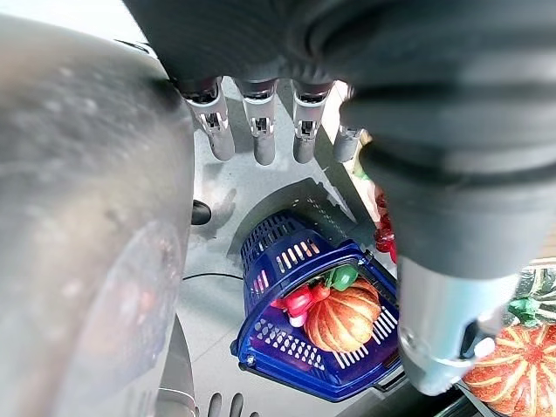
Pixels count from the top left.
**Question:** distance from camera to the spot at pixel 115,187?
A: 20 mm
B: 42 mm
C: 85 mm
**Answer:** C

**Question:** Say how far the spot at pixel 329,66 is from the spot at pixel 291,56. (Unit: millimetres)
**Answer:** 14 mm

**Question:** Does the camera see the spot at pixel 69,112 from a shorter distance than the spot at pixel 384,141?
A: No
B: Yes
**Answer:** A

**Question:** Out of the spot at pixel 161,358 and the spot at pixel 291,56, which one is the farther away?
A: the spot at pixel 161,358
B: the spot at pixel 291,56
**Answer:** A

**Question:** Tell me the distance from the camera to the spot at pixel 542,338.
A: 959 mm
B: 473 mm
**Answer:** B

**Question:** Give the 3D distance separating the spot at pixel 384,141 and the spot at pixel 115,187.
A: 77 mm
B: 48 mm
**Answer:** A

**Question:** Find the depth of the spot at pixel 329,66.
A: 69 mm
B: 42 mm
**Answer:** A

